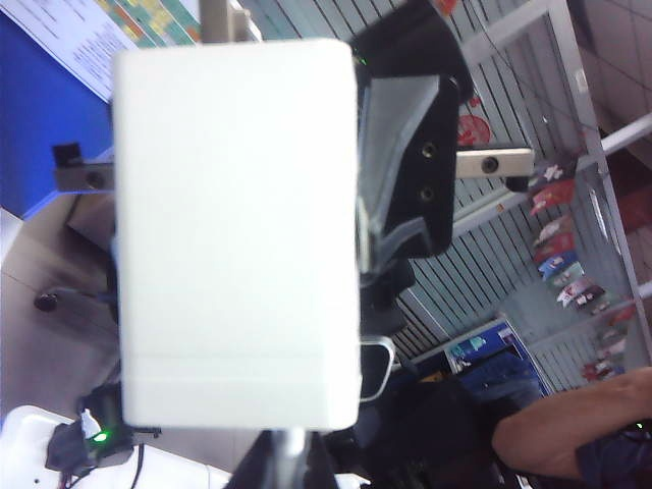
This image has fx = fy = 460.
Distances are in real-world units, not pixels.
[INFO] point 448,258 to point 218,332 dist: 9.4 ft.
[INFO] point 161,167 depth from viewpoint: 0.3 ft.
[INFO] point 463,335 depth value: 11.1 ft.
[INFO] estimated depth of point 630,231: 10.3 ft.
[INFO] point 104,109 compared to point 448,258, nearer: Point 104,109.
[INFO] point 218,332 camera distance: 0.3 ft.
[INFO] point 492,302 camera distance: 10.6 ft.
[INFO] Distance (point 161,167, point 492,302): 11.0 ft.
